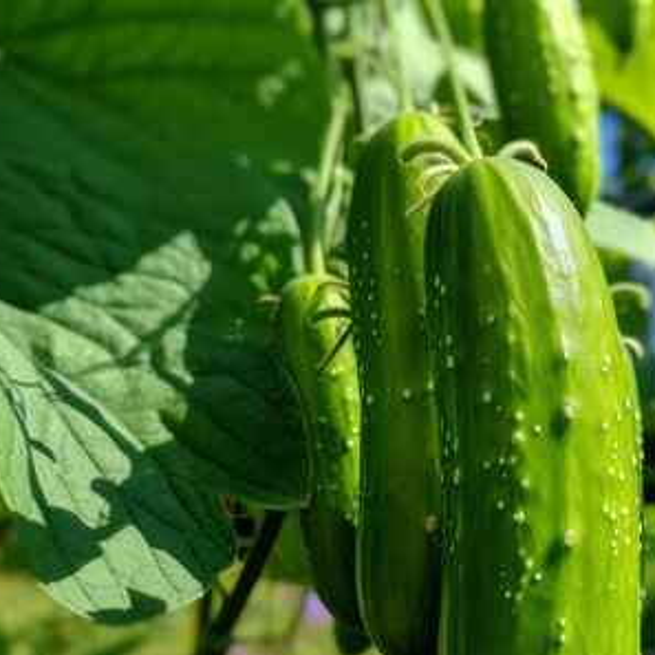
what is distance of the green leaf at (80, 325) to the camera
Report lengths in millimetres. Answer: ~459 millimetres.
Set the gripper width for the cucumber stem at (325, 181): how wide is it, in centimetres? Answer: ~0.4 centimetres.
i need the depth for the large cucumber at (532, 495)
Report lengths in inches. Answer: ~16.4 inches.
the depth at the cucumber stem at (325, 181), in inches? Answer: ~18.6 inches.
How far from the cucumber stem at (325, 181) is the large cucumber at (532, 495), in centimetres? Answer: ~10.4 centimetres.
